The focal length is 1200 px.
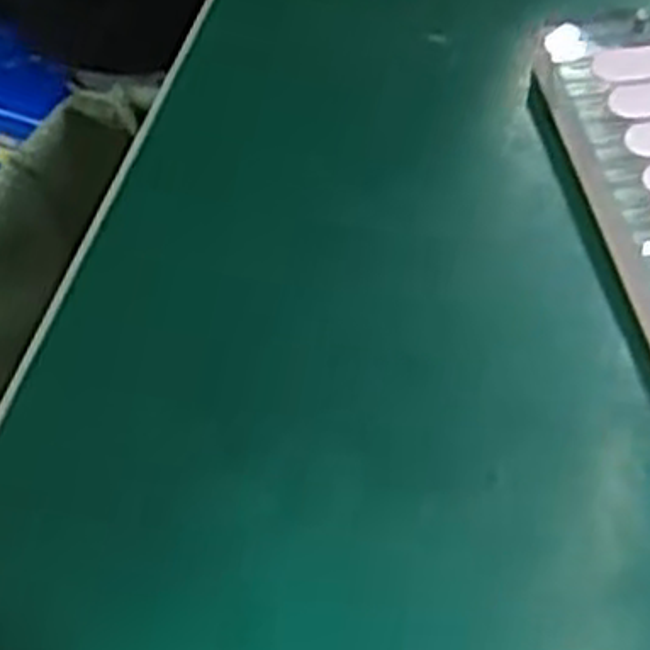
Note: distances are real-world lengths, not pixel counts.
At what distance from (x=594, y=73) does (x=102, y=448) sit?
139 mm

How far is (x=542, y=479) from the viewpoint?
0.219m

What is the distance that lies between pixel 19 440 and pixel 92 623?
39mm

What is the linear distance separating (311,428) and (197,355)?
0.093ft

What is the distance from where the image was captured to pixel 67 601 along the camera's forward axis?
20.8 cm

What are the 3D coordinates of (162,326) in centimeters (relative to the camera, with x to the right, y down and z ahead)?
(-3.1, 0.1, 24.0)

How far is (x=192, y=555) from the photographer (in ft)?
0.683

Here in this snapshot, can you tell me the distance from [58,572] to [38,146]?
39.9cm

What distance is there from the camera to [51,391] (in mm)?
230

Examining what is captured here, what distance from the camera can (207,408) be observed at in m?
0.229

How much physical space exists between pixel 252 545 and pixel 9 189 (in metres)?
0.400

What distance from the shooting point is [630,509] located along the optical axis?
21.9cm

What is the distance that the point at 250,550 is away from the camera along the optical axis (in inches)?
8.19

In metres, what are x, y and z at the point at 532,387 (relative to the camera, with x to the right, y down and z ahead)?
(0.040, 0.012, 0.230)

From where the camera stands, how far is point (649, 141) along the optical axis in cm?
25.9

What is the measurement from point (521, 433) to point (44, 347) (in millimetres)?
92

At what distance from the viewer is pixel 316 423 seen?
0.749 ft

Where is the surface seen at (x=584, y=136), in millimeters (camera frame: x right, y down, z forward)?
(57, -41, 263)
